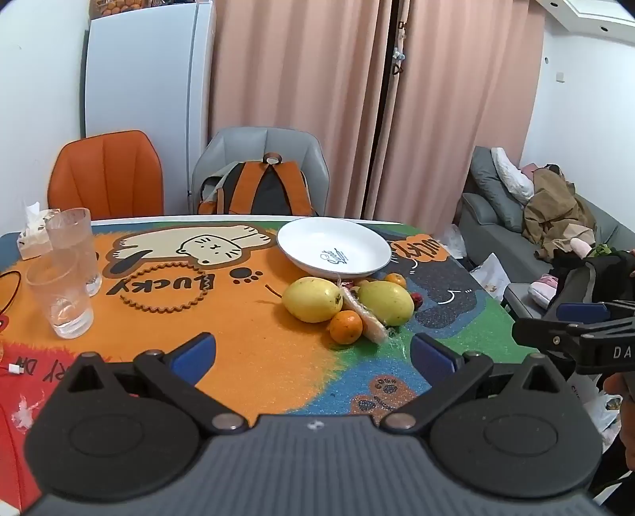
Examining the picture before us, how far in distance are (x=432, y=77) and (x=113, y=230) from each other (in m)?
1.859

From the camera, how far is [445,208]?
207.7cm

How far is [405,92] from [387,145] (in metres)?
0.366

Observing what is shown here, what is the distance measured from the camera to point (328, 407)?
28.5 cm

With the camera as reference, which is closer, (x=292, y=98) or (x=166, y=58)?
(x=166, y=58)

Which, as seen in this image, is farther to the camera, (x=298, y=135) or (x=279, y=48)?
(x=279, y=48)

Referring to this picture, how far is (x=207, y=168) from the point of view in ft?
2.979

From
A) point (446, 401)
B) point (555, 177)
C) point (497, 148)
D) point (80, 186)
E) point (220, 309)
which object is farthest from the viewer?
point (497, 148)

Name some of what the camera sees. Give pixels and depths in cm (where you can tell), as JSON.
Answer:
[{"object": "grey chair", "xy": [258, 147], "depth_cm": 98.2}, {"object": "grey sofa", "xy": [492, 226], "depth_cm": 183.6}, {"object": "orange chair", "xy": [107, 175], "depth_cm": 89.0}, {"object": "backpack", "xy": [262, 191], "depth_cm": 87.9}, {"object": "white fridge", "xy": [147, 76], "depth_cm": 83.8}, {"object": "tissue pack", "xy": [32, 234]}]

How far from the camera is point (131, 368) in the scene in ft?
0.262

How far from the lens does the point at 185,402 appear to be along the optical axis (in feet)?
0.209

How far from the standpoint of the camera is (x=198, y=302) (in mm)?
396

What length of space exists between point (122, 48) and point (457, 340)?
140.1 centimetres

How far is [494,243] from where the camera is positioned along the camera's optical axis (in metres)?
1.715

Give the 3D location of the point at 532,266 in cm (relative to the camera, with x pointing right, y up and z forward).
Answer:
(130.7, -1.1, 141.3)

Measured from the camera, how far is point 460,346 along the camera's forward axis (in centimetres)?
37.9

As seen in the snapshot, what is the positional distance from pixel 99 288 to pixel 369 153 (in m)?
1.626

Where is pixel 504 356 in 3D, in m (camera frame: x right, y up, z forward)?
(0.290, -0.140, 0.365)
